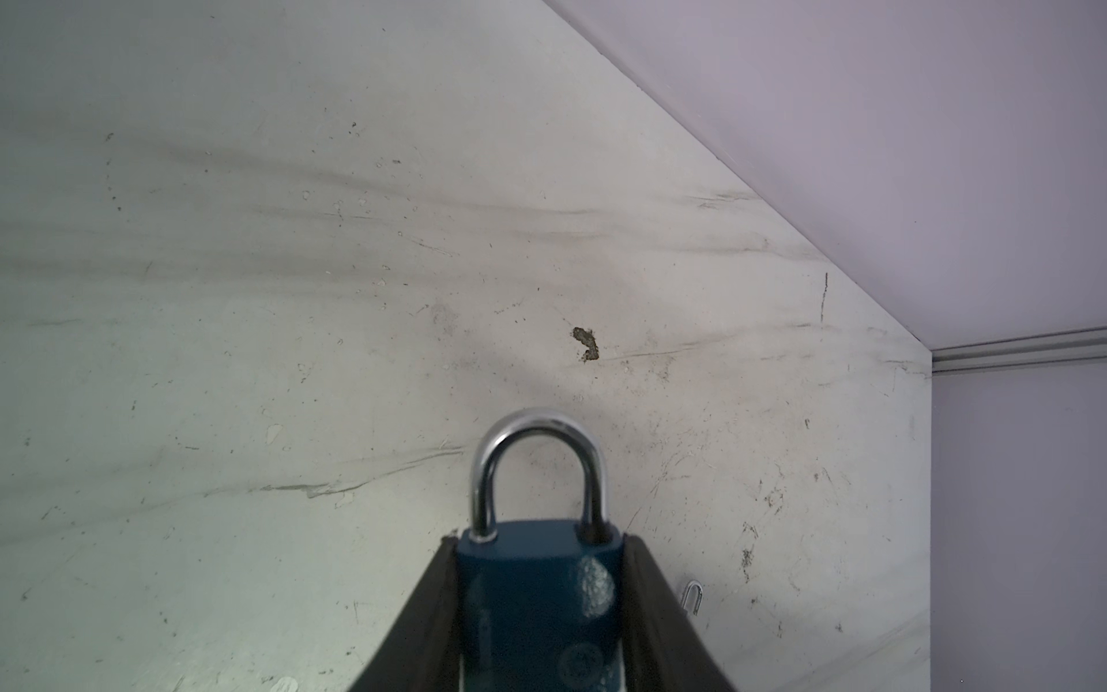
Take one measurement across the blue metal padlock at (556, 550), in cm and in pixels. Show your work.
Physical size ≈ 3.4 cm
Opposite edges: (456, 550), (622, 550)
Size in the image = 622 − 456 = 166 px
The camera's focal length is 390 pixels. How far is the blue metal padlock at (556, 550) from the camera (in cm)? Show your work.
Distance = focal length × physical size ÷ size in the image = 390 × 3.4 ÷ 166 = 8.0 cm
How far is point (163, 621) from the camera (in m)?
0.196
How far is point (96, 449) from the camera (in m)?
0.196
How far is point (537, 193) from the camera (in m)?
0.337
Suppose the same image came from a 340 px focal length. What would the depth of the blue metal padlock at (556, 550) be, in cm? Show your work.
Distance = focal length × physical size ÷ size in the image = 340 × 3.4 ÷ 166 = 7.0 cm
